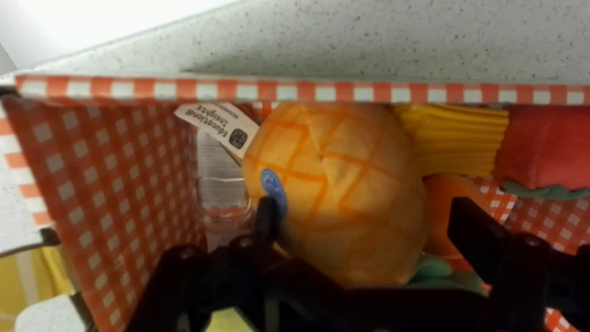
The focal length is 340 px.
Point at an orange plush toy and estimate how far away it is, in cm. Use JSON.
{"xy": [332, 171], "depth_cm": 13.5}
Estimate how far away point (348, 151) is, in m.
0.136
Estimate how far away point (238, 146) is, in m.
0.190
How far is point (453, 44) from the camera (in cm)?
18.7
